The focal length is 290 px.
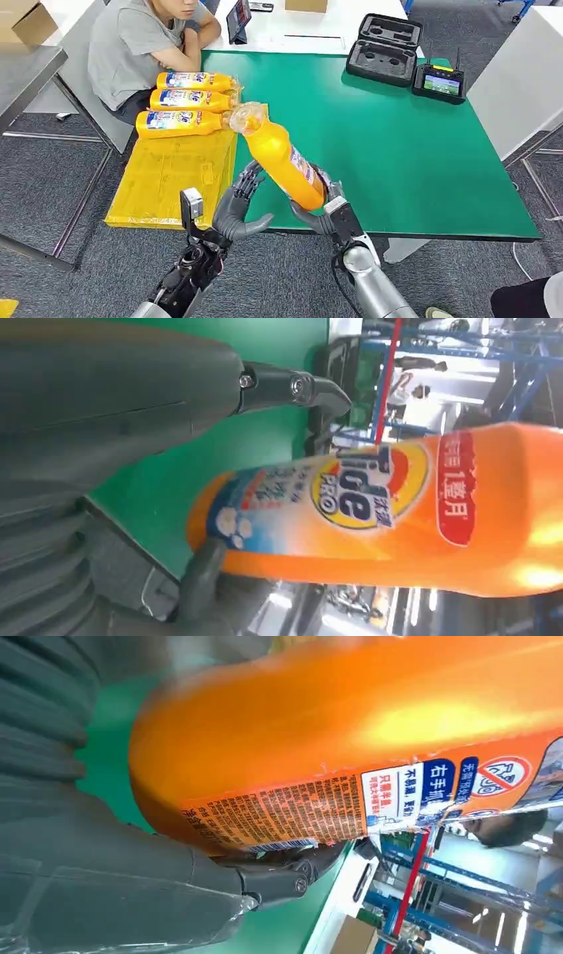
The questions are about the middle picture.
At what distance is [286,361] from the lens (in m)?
0.638

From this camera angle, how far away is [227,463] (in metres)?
0.514

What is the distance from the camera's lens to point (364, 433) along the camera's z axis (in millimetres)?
2891

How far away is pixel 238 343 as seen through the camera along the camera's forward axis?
1.462 feet
